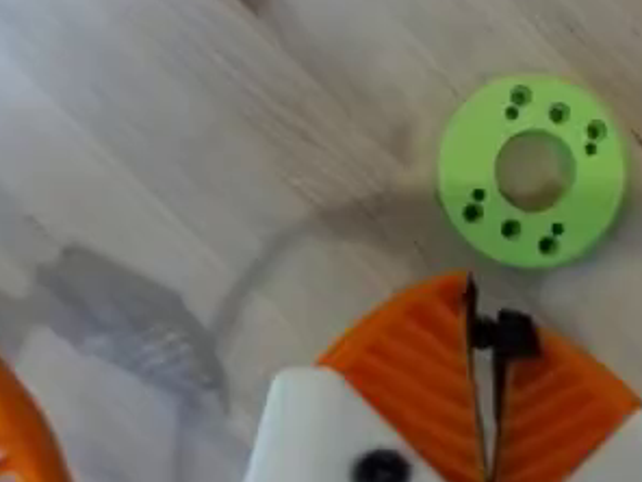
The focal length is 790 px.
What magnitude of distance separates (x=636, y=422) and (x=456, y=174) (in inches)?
8.44

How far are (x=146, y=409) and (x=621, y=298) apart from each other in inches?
9.14

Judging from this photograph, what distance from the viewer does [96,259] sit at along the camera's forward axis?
0.39 meters

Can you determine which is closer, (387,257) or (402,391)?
(402,391)

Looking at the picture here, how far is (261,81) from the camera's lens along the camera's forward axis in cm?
37.9

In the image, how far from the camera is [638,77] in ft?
1.19

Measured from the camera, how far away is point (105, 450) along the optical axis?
393 mm

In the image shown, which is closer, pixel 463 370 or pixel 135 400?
pixel 463 370

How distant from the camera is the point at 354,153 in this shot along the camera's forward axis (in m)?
0.38

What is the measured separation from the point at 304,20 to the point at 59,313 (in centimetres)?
17.5

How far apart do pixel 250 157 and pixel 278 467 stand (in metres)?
0.25

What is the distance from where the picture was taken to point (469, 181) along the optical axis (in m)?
0.35

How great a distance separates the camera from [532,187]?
36.7 centimetres

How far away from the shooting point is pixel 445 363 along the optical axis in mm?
171

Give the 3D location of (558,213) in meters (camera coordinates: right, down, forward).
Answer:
(0.108, -0.013, 0.350)

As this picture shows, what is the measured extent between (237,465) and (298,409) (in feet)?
0.80

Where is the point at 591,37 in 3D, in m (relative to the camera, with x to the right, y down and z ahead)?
(0.128, -0.097, 0.365)

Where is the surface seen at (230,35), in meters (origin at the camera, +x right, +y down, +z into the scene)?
(-0.039, -0.093, 0.379)

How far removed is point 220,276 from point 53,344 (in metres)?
0.08

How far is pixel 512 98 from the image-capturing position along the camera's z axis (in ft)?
1.19
